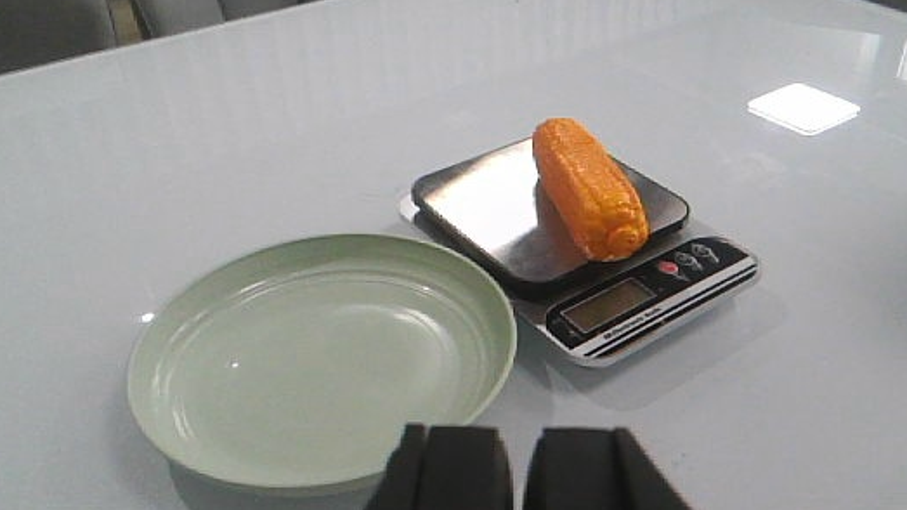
[request] Panning which way, left or right, would be sensible if you want the corn centred in the shot?
[reply] right
[request] If the corn were pushed a little toward the right edge of the frame, would it get farther from the centre?
[reply] yes
